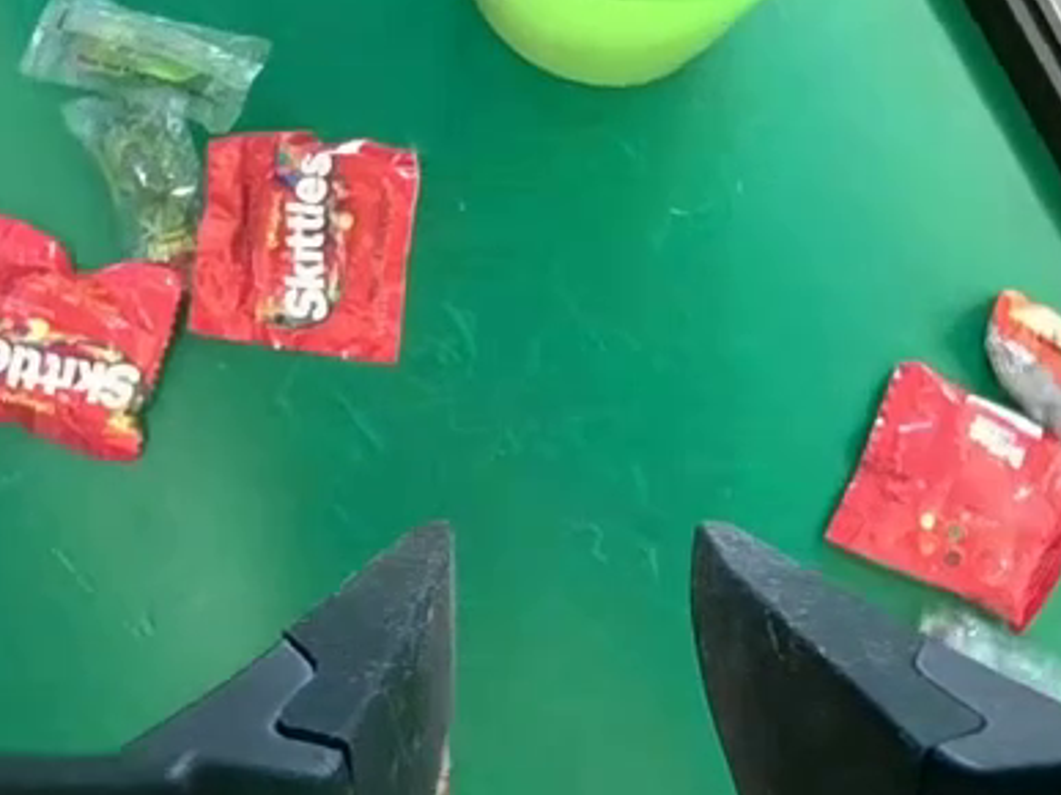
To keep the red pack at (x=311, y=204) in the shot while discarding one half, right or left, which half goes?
right
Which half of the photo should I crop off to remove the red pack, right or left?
left
